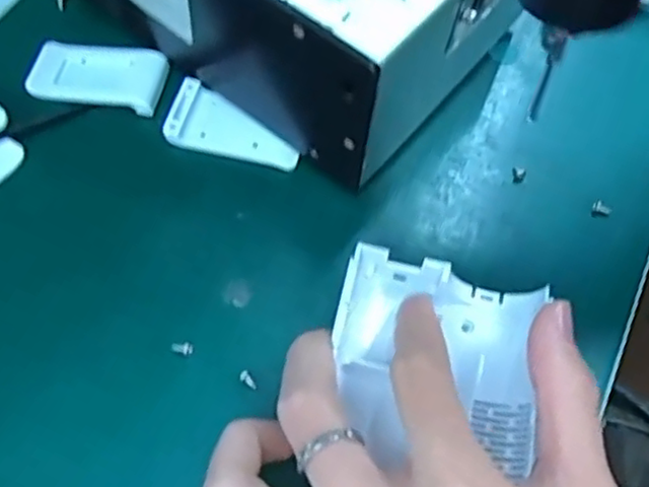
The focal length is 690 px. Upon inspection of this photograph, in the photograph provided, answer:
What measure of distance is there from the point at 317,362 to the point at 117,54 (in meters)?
0.169

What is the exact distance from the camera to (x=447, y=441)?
178 millimetres

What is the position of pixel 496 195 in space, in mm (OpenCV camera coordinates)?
(71, -20, 284)

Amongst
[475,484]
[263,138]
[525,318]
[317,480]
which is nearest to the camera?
[475,484]

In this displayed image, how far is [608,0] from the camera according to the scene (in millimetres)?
170

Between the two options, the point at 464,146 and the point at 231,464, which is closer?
the point at 231,464

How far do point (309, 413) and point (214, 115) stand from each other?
0.144 m

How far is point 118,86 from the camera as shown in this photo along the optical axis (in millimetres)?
290

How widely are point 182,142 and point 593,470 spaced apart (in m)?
0.191

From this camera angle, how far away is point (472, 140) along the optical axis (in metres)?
0.292

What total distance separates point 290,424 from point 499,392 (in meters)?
0.076

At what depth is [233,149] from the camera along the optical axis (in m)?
0.281

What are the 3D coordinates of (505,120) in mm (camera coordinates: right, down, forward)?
(78, -53, 298)

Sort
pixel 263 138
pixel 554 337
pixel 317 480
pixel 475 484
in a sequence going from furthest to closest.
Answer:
pixel 263 138 > pixel 554 337 > pixel 317 480 > pixel 475 484

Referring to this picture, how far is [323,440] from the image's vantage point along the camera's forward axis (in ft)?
0.621

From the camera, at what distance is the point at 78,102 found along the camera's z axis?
289 mm

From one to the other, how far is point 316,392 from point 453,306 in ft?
0.227

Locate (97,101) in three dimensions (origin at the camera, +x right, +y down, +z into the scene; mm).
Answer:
(-95, -59, 288)

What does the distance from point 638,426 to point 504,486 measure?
0.197 meters

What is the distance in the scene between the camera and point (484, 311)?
0.244 meters

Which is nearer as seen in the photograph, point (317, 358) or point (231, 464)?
point (231, 464)

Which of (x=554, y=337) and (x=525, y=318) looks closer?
(x=554, y=337)

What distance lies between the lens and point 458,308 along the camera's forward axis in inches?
9.62
